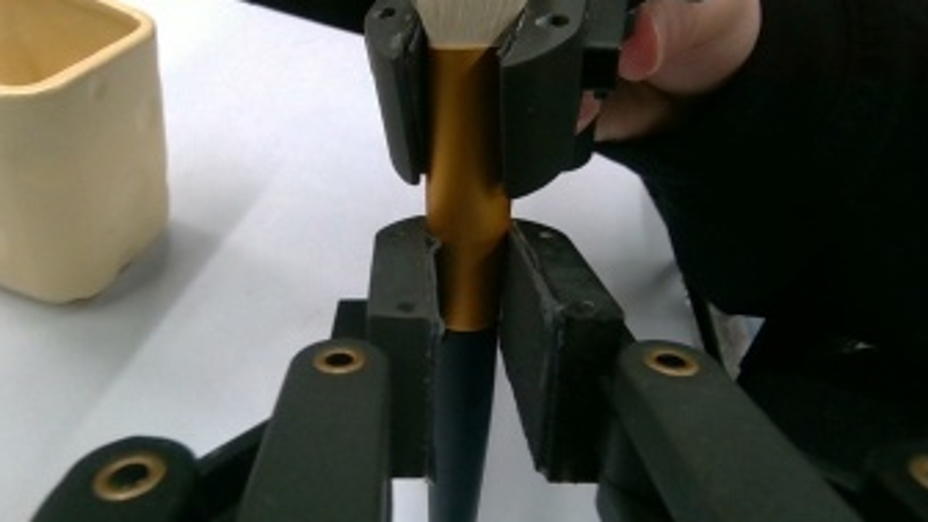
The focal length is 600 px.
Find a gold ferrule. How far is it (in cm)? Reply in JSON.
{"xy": [468, 205], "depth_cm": 8.9}
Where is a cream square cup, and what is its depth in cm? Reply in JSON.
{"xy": [1, 64], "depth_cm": 26.4}
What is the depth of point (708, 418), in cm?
6.3
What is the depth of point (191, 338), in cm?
27.3
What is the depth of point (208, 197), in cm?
34.1
